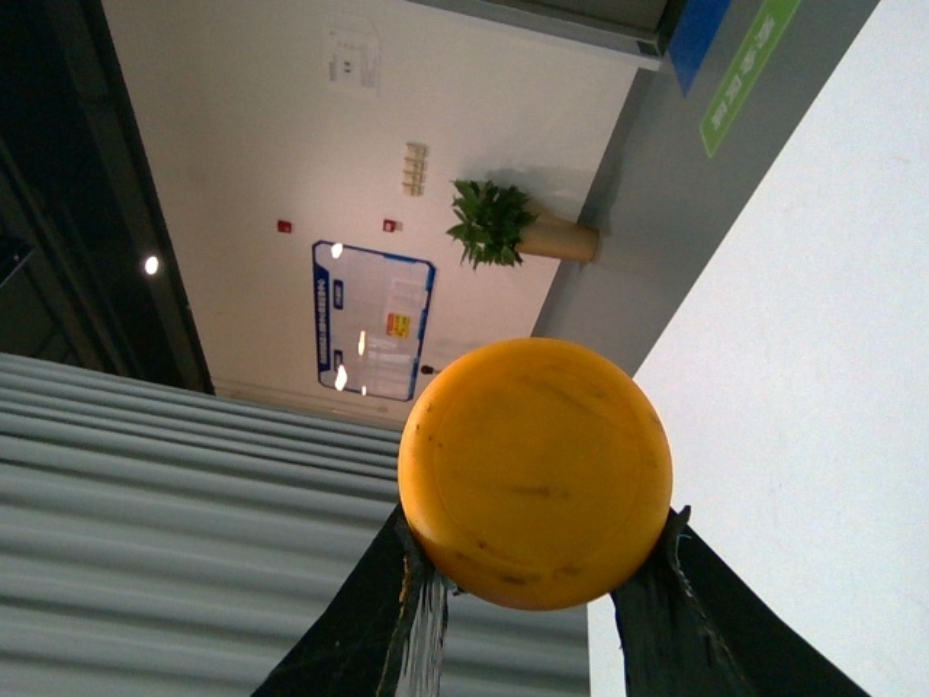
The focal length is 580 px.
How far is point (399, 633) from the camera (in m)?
0.06
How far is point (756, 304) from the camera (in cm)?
49.2
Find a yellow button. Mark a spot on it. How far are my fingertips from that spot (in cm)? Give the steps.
Where the fingertips would meet: at (510, 485), depth ≈ 10.0 cm
Yellow button: at (533, 471), depth ≈ 7.6 cm
Forward = object depth - fingertip depth = 7.6 - 10.0 = -2.4 cm
Right of the fingertips ≈ 0.1 cm
Down from the fingertips ≈ -0.7 cm
Distance = √(forward² + right² + down²) = √((-2.4)² + 0.1² + (-0.7)²) = 2.5 cm
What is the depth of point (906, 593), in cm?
30.1
